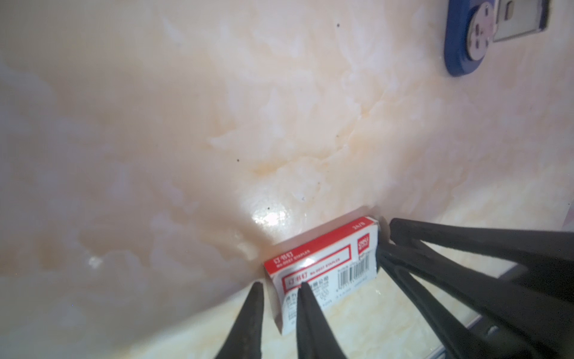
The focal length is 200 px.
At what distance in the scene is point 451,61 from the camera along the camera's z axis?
126 millimetres

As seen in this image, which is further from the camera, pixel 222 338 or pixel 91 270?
pixel 222 338

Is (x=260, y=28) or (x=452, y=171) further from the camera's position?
(x=452, y=171)

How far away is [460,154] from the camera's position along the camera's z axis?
0.163 meters

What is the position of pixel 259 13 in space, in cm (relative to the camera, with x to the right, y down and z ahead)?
(-0.8, -5.9, 7.7)

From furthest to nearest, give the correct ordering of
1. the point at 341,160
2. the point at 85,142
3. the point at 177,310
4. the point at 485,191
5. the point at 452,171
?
the point at 485,191, the point at 452,171, the point at 341,160, the point at 177,310, the point at 85,142

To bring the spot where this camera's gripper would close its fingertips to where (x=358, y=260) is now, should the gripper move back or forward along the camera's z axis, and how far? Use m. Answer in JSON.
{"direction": "forward", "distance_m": 0.028}

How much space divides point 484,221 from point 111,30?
12.78 inches

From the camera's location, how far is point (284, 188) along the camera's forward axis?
0.325 feet

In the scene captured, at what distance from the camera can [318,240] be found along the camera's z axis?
0.371ft

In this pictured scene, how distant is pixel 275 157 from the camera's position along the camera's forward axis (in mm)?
93

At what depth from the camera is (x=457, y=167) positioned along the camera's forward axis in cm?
16.5

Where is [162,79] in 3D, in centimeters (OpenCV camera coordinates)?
(-4.0, -3.2, 6.9)

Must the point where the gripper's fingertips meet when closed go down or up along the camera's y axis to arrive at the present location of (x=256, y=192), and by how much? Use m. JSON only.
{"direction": "up", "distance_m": 0.045}

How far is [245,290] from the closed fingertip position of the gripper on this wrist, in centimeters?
2.0

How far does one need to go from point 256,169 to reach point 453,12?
14.4 centimetres

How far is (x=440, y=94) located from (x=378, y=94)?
5.9 cm

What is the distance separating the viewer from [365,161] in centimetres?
11.9

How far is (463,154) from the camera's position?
16.5cm

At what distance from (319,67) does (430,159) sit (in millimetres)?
111

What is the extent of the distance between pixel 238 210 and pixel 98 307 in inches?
2.42

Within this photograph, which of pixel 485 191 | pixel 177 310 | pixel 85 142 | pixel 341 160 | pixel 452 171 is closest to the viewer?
pixel 85 142

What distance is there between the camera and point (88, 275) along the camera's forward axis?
0.237 feet

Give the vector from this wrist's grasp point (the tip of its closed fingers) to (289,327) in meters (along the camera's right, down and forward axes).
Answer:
(0.006, 0.024, 0.015)

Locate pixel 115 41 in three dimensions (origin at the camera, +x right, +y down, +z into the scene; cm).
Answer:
(-5.1, -3.9, 6.1)

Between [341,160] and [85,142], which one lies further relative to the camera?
[341,160]

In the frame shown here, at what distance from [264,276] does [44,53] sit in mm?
112
